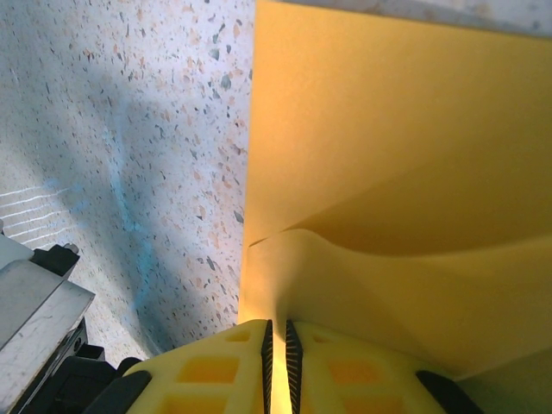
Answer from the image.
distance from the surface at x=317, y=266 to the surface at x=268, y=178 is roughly 0.9 inches
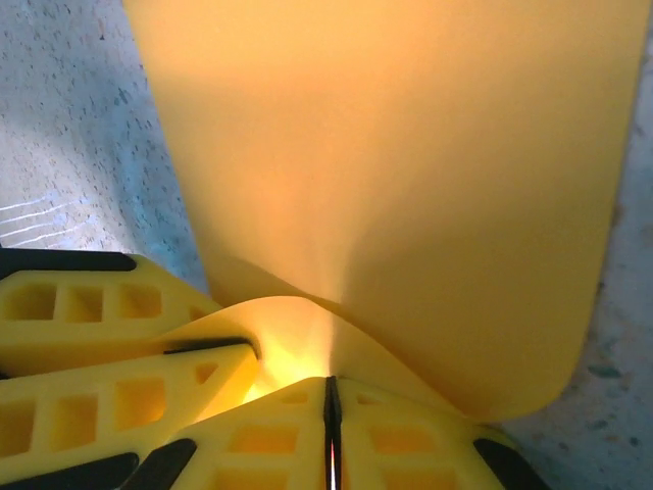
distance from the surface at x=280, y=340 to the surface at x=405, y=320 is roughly 1.5 inches
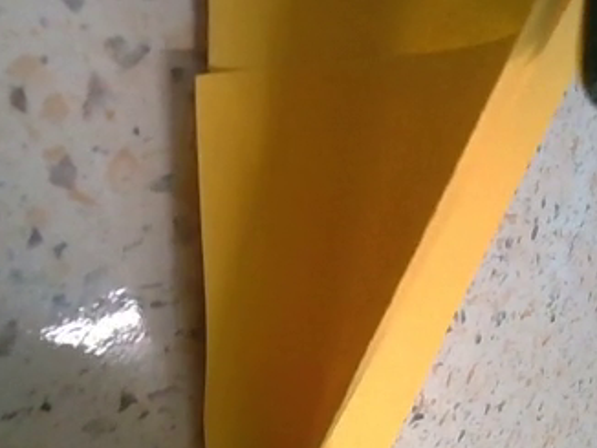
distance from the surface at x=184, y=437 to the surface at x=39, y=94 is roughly 1.6 inches
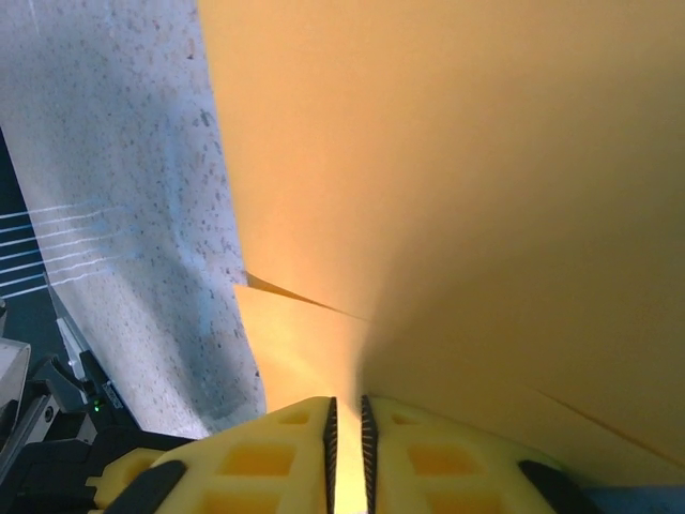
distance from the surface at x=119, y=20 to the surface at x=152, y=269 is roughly 3.9 inches
